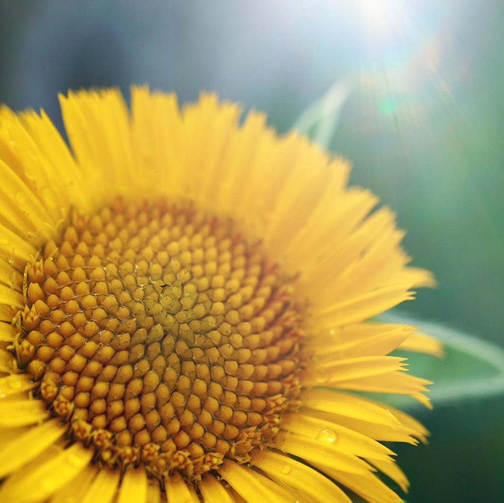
the floral disc floret at [161, 338] - width: 30mm
real distance the thin yellow petal at [370, 427] to the floral disc floret at [161, 338]: 23mm
